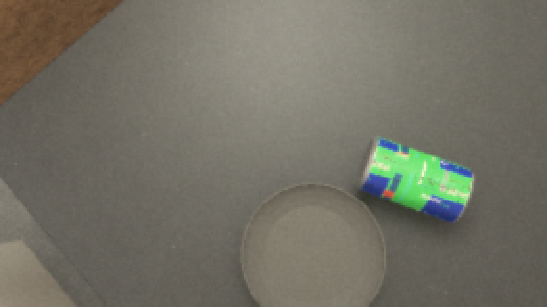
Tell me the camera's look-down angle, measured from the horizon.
Approximately 85°
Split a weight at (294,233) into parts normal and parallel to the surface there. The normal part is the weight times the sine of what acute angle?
Approximately 90°
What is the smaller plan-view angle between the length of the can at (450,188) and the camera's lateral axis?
Approximately 20°
